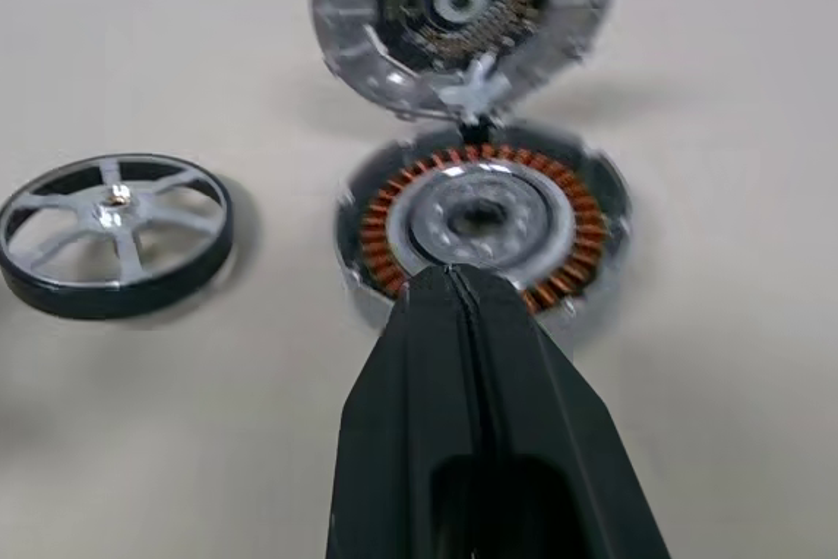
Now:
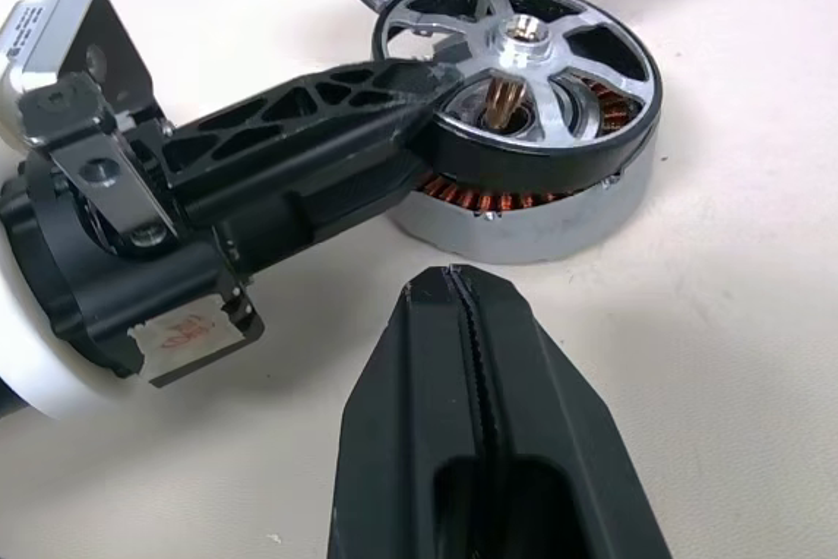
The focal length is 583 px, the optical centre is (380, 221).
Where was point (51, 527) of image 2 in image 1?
out of view
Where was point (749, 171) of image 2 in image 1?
[722, 303]
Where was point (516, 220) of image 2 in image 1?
hidden
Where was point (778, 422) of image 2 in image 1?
out of view
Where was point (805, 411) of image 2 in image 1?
out of view
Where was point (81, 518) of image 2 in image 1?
out of view
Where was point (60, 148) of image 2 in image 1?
moved
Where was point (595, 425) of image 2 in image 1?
on the gripper
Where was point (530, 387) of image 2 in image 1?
on the gripper
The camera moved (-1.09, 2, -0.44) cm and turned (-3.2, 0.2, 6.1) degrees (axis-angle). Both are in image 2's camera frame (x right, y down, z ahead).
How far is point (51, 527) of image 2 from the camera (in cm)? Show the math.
In image 1: out of view, so can't triangulate
Depth ≈ 16.5 cm
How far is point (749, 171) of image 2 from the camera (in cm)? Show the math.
In image 1: (722, 303)
Lens distortion: small
With the camera's turn undone = (722, 303) rotated by (3.2, -0.2, -6.1) degrees = (723, 234)
Disparity in y = 234 - 171 = 63 px
Pixels from centre = 234 - 221 = 13 px
Depth = (focal length · move down - pixels from centre · move ahead) / disparity = (583 · 2 - 13 · (-0.44)) / 63 = (1166 - (-5.72)) / 63 = 1171.72 / 63 = 18.6 cm
